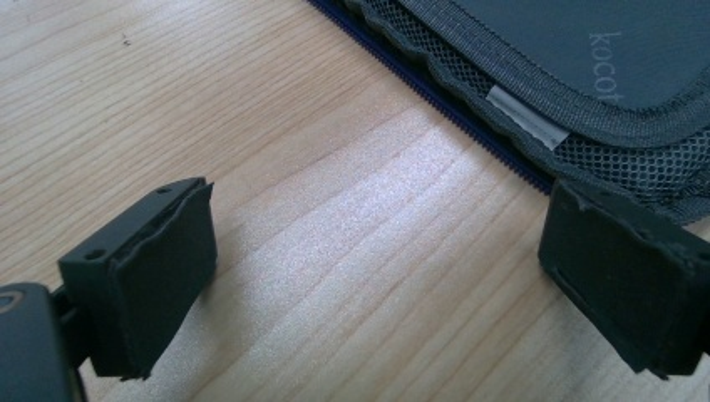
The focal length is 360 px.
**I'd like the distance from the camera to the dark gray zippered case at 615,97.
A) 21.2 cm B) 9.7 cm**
B

